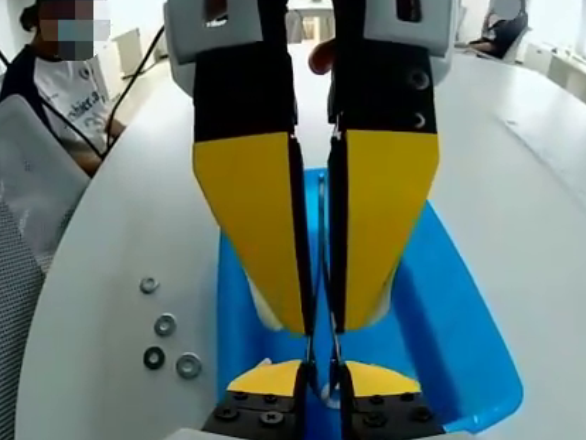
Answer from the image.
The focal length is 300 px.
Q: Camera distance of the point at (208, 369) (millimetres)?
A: 153 millimetres.
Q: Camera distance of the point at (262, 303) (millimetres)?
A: 67 millimetres.
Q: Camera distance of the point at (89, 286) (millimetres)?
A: 196 millimetres.
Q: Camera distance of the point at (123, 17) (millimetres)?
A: 2919 millimetres.
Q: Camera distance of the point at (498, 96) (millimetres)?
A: 448 millimetres.
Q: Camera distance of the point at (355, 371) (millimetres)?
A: 91 millimetres.
